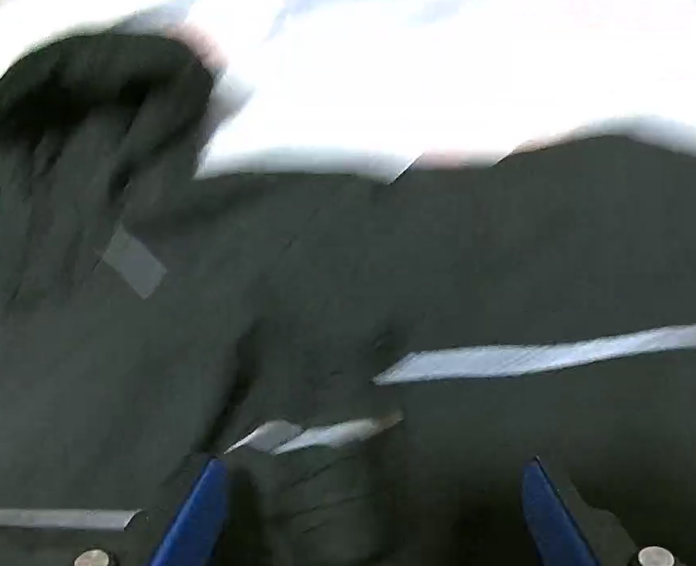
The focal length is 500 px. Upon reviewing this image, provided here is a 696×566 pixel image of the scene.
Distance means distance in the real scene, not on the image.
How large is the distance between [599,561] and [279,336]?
0.160 metres

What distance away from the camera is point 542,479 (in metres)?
0.097

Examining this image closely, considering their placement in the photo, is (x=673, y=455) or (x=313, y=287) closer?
(x=673, y=455)

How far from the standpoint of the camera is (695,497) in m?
0.114

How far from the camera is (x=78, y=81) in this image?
0.394m

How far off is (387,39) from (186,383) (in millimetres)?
389

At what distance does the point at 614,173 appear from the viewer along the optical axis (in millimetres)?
215

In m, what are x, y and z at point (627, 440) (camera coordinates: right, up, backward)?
(0.089, -0.049, -0.134)

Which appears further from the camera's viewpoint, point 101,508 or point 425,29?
point 425,29

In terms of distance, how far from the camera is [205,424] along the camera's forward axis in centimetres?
18.7

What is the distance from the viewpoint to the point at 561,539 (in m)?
0.082

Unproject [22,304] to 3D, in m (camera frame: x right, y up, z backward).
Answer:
(-0.220, -0.009, -0.283)

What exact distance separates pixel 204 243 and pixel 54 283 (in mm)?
114

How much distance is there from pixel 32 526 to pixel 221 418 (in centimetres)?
10.9

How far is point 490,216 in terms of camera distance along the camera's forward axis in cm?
22.0

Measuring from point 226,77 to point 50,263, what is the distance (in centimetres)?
28.1

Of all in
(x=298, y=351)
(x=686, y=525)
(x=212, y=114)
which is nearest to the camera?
(x=686, y=525)

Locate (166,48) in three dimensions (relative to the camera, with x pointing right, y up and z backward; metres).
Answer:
(-0.150, 0.195, -0.359)

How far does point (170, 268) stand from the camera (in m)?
0.259

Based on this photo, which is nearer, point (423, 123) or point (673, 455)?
point (673, 455)

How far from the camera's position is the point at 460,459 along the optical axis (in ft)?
0.492

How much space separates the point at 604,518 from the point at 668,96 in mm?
341

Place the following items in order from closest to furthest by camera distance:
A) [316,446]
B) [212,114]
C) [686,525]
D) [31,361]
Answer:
[686,525]
[316,446]
[31,361]
[212,114]
